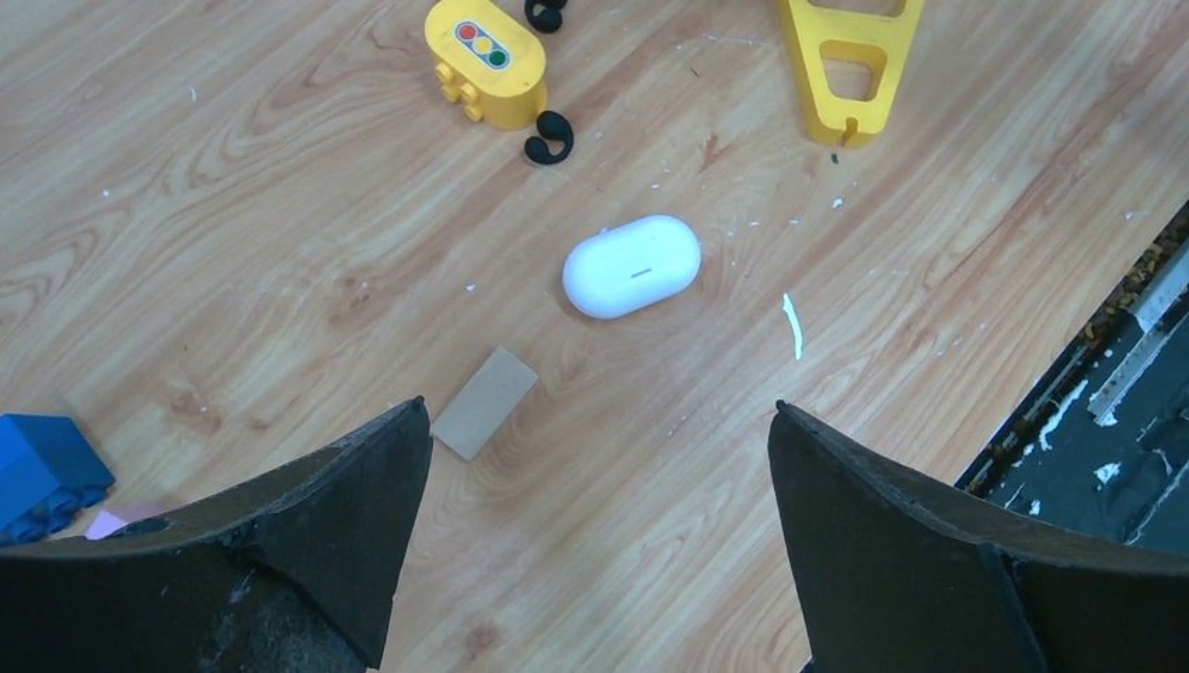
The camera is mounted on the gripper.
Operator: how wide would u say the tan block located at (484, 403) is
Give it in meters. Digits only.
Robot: 0.024
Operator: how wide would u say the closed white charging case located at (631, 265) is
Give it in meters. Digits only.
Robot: 0.039
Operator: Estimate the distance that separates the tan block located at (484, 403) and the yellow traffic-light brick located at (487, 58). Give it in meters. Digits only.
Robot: 0.162
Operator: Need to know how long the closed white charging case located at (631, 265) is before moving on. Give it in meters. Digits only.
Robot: 0.067
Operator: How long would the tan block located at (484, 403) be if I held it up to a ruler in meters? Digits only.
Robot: 0.050
